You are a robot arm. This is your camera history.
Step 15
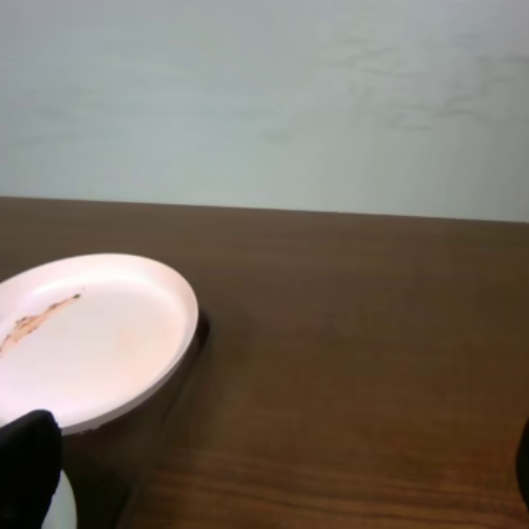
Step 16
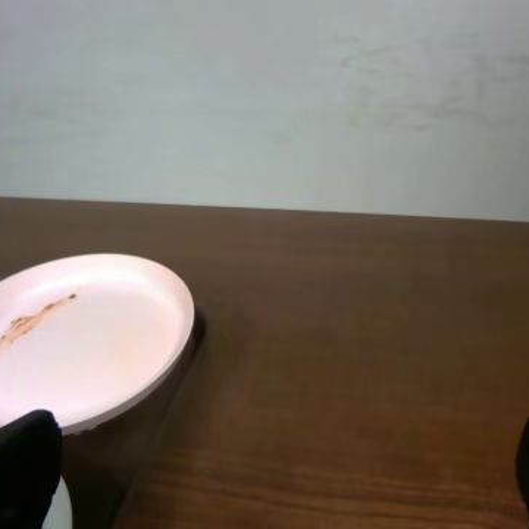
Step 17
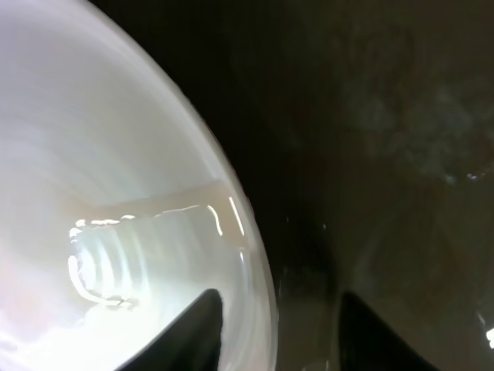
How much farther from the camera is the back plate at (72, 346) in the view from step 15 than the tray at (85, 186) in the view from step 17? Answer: 10.2 inches.
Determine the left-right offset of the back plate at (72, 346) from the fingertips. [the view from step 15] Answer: Left 6.6 inches.
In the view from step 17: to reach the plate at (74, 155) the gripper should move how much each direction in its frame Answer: Left 2.6 inches; up 1.4 inches; forward 1.2 inches.
